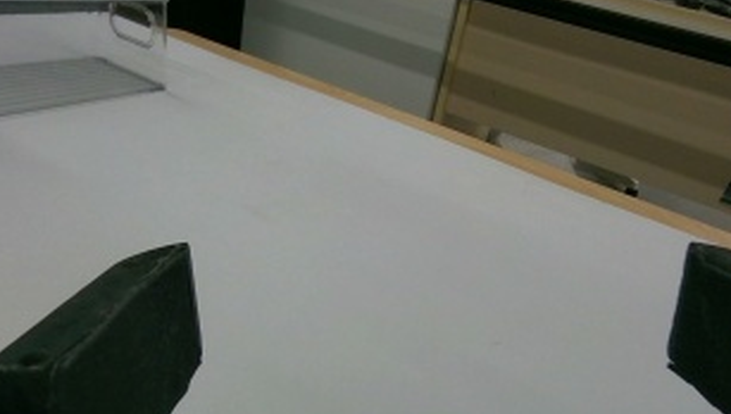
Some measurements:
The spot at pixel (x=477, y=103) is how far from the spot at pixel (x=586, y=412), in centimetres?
around 139.5 cm

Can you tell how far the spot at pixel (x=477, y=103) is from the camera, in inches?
around 59.9 in

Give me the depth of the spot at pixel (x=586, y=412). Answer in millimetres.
around 203 mm

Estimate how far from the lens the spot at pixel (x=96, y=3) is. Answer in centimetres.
around 36.9 cm

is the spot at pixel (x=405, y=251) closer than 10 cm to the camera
no

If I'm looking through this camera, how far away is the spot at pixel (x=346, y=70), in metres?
around 1.674 m

